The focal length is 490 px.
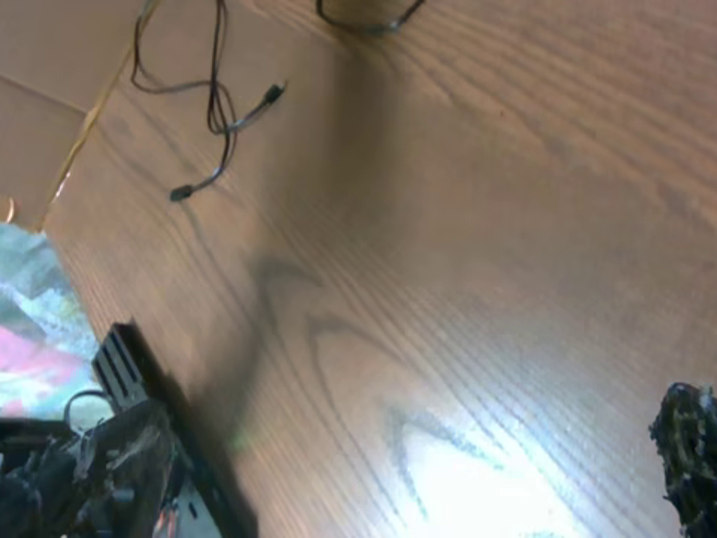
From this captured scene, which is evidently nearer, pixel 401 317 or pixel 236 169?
pixel 401 317

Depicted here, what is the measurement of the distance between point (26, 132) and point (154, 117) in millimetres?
229

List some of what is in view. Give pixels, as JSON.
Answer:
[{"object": "black cable", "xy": [221, 112]}]

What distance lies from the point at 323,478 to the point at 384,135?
0.928ft

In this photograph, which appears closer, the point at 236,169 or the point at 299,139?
the point at 299,139

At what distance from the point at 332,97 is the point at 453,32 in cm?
12.9

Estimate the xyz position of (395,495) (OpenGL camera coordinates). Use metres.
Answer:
(0.026, -0.159, -0.338)

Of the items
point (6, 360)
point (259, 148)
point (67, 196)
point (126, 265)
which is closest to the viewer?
point (259, 148)

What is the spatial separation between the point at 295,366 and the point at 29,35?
61.9 centimetres

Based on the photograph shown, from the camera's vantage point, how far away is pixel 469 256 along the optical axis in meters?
0.340

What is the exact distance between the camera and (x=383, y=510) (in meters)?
0.342

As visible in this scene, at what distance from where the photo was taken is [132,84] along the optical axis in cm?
72.9

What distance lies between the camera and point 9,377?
95.1 centimetres

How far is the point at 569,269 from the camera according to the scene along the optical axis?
0.295 meters

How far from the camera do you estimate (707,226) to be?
253 mm

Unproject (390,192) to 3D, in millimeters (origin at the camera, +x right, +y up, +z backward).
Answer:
(27, 63, -396)

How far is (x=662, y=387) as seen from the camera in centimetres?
25.1

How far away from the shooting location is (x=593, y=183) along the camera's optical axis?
0.296 metres
